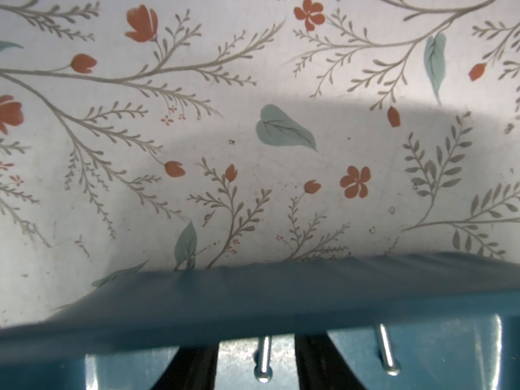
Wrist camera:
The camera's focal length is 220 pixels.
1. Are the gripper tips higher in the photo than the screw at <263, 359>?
Yes.
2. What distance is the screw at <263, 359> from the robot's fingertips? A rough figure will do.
Approximately 3cm.
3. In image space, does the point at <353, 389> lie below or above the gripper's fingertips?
Below.
